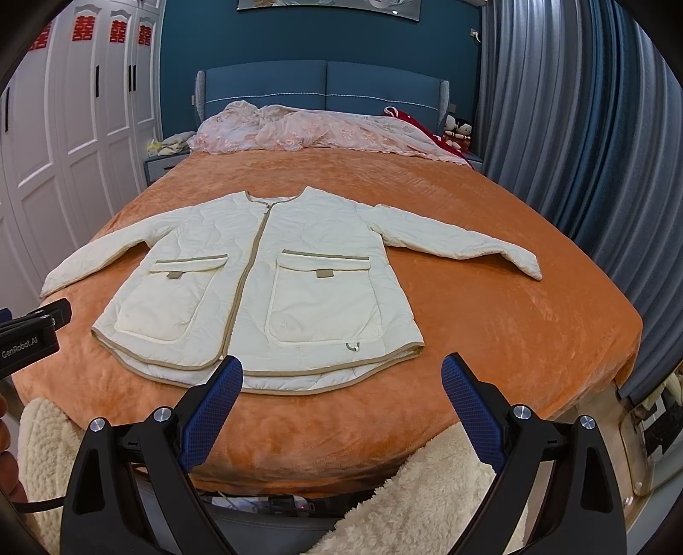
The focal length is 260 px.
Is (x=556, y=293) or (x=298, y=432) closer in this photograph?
(x=298, y=432)

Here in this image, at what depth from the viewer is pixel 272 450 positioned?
0.241 meters

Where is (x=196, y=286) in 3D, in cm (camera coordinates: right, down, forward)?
(-24.4, -0.1, 39.1)

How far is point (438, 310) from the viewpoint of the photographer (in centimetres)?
41.4

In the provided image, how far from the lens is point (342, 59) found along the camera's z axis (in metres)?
1.453

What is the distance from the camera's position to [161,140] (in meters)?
1.589

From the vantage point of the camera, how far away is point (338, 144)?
4.517 feet

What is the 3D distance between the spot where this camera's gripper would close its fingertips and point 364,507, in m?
0.197

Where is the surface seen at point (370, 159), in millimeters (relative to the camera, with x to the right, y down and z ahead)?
(134, -638, 1217)

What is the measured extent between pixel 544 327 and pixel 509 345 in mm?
117

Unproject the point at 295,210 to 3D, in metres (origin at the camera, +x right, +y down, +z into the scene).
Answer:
(-0.119, -0.192, 0.634)

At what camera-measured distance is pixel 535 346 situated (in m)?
0.359

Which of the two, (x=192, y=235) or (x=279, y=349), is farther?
(x=192, y=235)

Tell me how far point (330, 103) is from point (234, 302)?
1.821 meters

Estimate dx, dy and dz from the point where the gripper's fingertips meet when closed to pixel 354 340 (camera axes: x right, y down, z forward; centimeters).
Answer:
(1.2, 3.2, 20.9)

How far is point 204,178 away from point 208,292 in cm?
77.6

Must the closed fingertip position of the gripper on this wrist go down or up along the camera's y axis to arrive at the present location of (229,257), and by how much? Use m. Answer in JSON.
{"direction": "up", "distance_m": 0.093}

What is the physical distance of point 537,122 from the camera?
1.140 m

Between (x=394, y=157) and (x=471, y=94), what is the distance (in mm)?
1429

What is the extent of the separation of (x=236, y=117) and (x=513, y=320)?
1.722m

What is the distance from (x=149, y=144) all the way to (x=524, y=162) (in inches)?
111.32

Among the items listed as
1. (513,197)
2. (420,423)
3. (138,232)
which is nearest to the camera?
(420,423)

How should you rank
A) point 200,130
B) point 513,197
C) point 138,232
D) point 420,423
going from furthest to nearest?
1. point 200,130
2. point 513,197
3. point 138,232
4. point 420,423

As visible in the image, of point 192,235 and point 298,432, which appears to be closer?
point 298,432

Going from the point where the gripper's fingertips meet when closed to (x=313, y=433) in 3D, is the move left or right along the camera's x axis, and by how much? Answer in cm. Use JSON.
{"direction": "left", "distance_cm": 3.3}

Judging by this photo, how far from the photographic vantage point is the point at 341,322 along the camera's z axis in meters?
0.356

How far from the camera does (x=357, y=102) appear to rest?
1.593 m
